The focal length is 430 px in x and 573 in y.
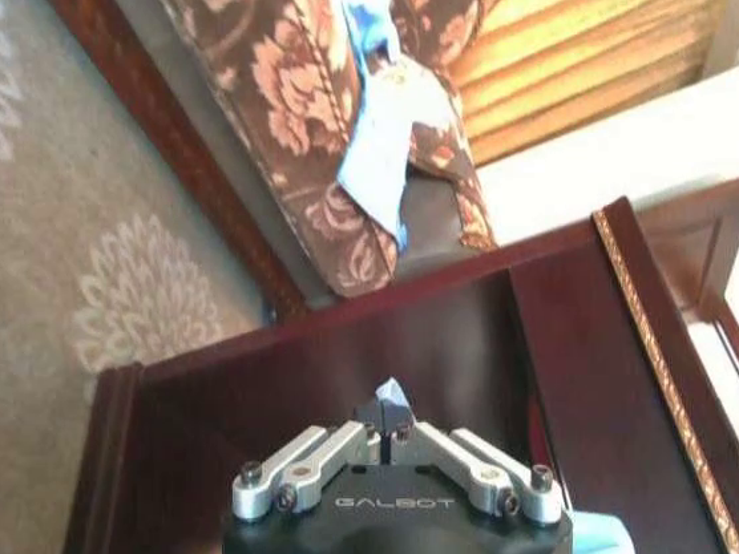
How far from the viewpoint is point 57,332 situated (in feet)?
2.054

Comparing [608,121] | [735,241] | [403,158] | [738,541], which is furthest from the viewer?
[608,121]

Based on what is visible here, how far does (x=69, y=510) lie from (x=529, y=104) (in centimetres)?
309.8

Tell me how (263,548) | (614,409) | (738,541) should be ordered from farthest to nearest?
(614,409)
(738,541)
(263,548)

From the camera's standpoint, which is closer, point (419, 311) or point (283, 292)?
point (419, 311)

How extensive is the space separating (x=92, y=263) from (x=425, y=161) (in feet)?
2.756

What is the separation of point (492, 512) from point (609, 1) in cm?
311.0

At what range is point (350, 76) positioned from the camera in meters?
0.793

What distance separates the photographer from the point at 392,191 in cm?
102.8

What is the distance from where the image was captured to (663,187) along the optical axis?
253.5cm

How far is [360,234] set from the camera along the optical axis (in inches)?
38.68

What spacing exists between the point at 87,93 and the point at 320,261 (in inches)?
20.14

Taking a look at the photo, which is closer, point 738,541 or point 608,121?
point 738,541

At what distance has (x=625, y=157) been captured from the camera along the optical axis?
2.734 metres

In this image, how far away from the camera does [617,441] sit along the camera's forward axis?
0.479 metres

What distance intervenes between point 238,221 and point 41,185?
395mm

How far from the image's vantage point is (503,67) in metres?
2.803

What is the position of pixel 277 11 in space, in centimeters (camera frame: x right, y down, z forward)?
(-13.6, -29.3, 62.8)

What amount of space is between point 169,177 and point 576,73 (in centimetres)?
279.2

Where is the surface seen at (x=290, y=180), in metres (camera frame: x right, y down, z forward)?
(-0.151, -0.139, 0.819)

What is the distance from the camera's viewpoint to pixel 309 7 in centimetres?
66.0

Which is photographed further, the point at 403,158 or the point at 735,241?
the point at 735,241

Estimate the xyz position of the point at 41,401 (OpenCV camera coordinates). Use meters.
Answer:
(-0.453, 0.129, 0.583)
